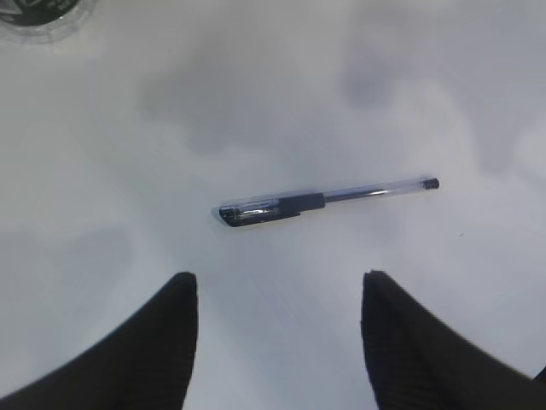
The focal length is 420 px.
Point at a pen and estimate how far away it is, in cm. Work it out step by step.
Pixel: (252, 211)
Endpoints: (221, 217), (438, 180)
Span in pixels = √((438 − 221)² + (217 − 180)²) = 220 px
True span ≈ 15.0 cm
Distance = focal length × true span ÷ span in pixels = 420 × 15.0 ÷ 220 = 28.6 cm
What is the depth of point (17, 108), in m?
0.251
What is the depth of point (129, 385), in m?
0.069
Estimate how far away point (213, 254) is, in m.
0.262
